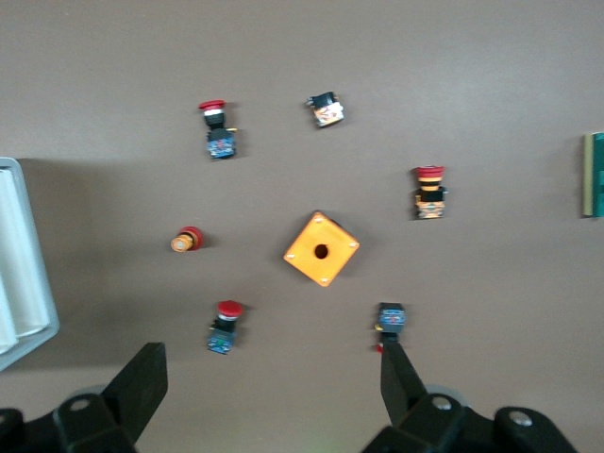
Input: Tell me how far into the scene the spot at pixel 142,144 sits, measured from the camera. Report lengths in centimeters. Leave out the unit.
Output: 54.1
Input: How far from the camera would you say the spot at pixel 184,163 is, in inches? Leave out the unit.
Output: 21.4
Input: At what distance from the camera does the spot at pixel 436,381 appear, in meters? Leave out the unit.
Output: 0.606
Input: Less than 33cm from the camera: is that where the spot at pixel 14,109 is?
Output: No.
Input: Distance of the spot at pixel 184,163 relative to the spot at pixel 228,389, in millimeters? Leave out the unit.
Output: 379
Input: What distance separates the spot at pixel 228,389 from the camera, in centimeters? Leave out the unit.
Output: 61.7
